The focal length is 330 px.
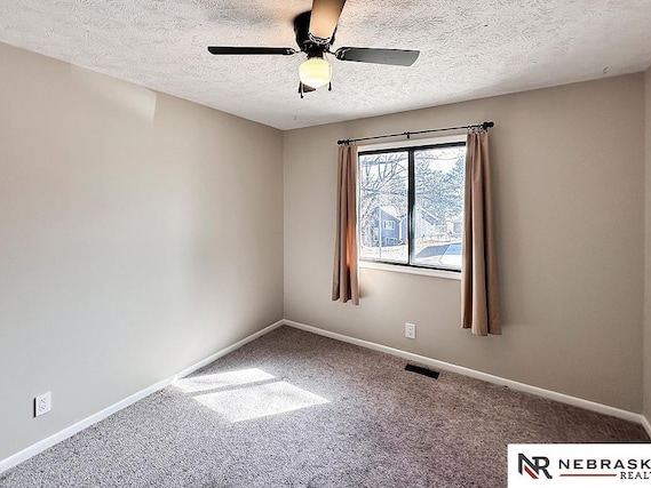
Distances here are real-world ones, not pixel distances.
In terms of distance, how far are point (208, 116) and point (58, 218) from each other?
158 cm

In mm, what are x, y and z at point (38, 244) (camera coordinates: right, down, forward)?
(-1764, 0, 1909)

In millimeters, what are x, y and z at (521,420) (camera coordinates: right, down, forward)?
(1395, 1262, 2400)

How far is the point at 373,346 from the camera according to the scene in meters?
3.54

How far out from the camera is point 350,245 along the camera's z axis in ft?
11.4

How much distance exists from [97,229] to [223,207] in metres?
1.21

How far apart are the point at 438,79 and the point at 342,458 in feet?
8.69

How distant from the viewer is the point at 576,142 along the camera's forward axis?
2.51 metres

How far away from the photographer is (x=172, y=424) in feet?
7.34

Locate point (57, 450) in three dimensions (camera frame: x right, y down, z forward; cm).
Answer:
(-168, 130, 196)

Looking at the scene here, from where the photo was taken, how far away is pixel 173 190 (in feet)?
9.00

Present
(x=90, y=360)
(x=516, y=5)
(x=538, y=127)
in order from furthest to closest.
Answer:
(x=538, y=127) → (x=90, y=360) → (x=516, y=5)

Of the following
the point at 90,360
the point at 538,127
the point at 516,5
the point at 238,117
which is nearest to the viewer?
the point at 516,5

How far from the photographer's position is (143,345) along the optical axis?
2559 millimetres

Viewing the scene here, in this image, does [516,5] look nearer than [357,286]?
Yes

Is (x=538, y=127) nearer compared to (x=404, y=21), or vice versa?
(x=404, y=21)

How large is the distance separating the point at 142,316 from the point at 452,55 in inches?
114

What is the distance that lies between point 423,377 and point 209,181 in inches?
106

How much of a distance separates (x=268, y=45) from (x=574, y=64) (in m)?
1.97

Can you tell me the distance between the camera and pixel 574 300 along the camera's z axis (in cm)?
256

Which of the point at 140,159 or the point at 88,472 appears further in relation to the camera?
the point at 140,159

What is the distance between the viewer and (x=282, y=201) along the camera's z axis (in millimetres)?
4056

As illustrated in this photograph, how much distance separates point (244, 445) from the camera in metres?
2.06
